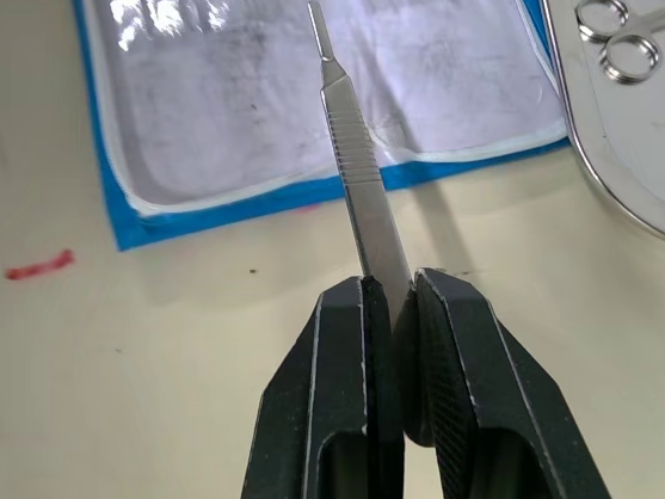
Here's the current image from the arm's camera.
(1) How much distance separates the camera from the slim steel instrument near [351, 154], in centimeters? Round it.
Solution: That's 12 cm.
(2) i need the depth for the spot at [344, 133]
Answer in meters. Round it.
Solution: Maybe 0.13 m.
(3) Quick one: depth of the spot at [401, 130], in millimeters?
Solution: Depth: 168 mm.
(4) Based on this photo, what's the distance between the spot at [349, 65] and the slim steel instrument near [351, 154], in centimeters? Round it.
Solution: About 6 cm apart.
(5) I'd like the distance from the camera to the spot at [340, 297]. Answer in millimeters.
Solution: Roughly 81 mm.
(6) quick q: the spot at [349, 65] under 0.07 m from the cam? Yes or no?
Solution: No
